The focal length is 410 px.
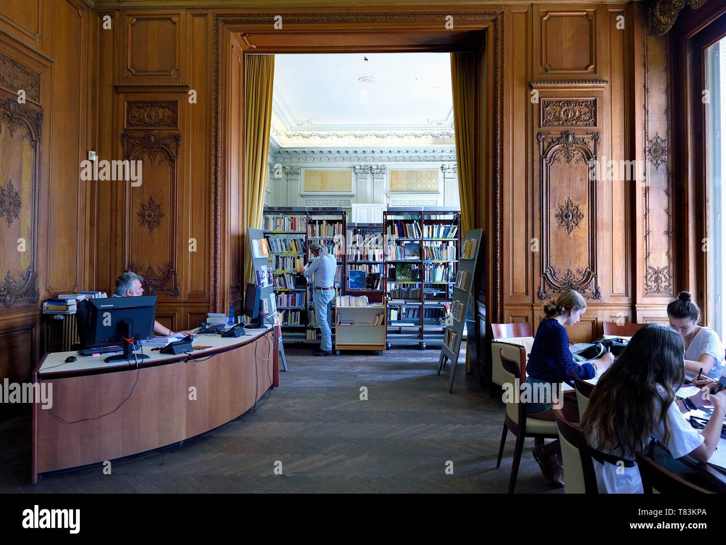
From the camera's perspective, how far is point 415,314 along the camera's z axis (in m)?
8.25

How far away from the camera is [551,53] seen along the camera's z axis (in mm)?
4851

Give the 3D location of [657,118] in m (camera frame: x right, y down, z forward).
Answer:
(3.46, -1.80, 4.74)

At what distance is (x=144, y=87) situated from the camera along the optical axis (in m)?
5.05

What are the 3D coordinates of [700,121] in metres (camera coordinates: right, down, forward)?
(3.73, -1.67, 4.47)

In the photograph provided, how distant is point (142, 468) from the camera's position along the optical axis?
120 inches

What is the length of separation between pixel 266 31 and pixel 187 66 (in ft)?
3.55

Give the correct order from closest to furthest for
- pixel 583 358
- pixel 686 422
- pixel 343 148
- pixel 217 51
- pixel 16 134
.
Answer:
pixel 686 422 < pixel 583 358 < pixel 16 134 < pixel 217 51 < pixel 343 148

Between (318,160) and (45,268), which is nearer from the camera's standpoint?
(45,268)

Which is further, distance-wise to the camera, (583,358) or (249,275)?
(249,275)

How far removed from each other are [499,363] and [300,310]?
475 centimetres

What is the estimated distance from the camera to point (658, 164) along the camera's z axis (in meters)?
4.72

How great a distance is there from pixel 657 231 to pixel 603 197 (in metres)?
0.72

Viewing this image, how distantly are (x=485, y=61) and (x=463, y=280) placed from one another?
2821 millimetres

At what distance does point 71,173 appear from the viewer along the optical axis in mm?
4806

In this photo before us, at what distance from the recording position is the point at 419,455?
3.31m

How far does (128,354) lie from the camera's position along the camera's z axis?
320 centimetres

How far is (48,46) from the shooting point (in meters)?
4.46

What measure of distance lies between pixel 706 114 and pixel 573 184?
1.47 metres

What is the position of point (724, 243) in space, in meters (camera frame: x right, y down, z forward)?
(3.86, -0.30, 4.31)

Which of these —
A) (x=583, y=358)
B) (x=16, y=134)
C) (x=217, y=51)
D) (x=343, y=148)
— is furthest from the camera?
(x=343, y=148)

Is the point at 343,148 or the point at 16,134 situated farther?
the point at 343,148

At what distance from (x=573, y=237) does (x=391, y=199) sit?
628 cm
